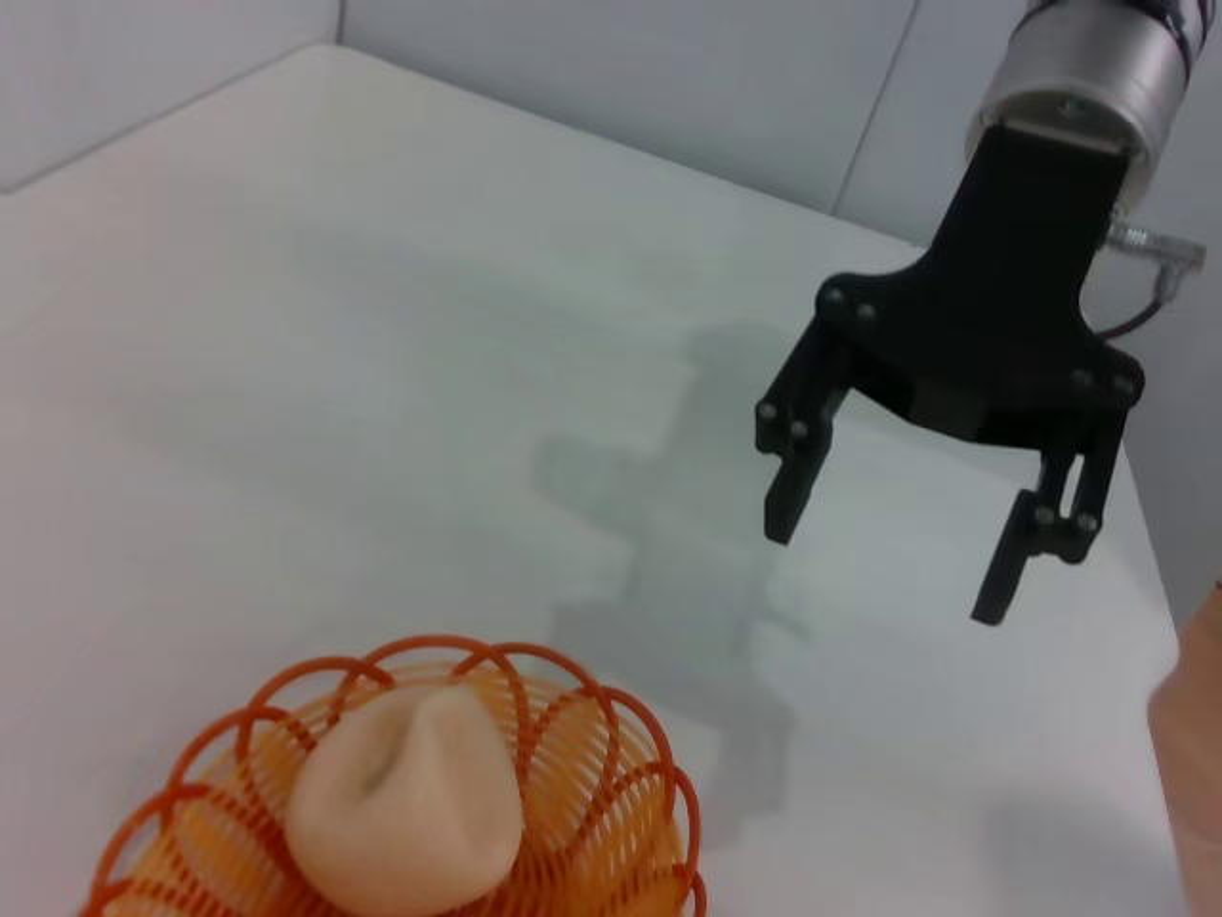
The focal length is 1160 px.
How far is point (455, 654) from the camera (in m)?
0.37
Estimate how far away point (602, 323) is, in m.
0.61
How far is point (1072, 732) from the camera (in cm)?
45.4
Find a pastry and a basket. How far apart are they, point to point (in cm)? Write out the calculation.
Pastry: pixel (405, 805), depth ≈ 28.1 cm
Basket: pixel (631, 812), depth ≈ 32.4 cm
Offset in the image plane ≈ 5.7 cm
Depth offset = 32.4 - 28.1 = 4.3 cm
Straight-line distance = √(offset in the image plane² + depth offset²) = √(5.7² + 4.3²) = 7.1 cm
